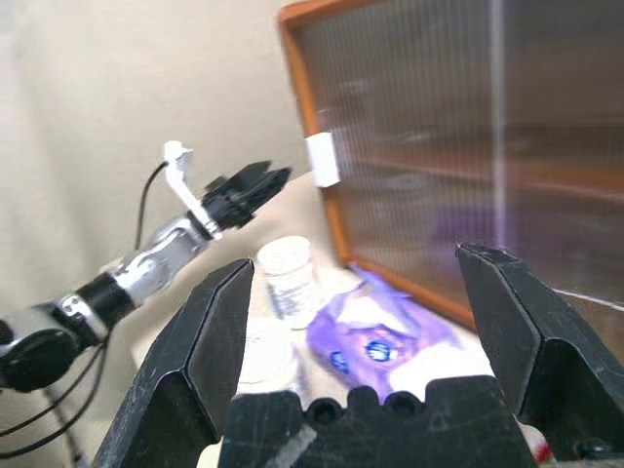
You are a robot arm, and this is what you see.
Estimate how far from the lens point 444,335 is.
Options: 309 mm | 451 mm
309 mm
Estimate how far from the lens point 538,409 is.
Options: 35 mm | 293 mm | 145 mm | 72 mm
72 mm
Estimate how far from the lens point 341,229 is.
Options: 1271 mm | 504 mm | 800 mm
504 mm
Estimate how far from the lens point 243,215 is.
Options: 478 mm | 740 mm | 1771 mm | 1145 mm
478 mm
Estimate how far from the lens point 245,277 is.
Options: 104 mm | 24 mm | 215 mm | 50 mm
104 mm
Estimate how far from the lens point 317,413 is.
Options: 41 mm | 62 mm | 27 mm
62 mm
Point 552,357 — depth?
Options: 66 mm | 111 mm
66 mm
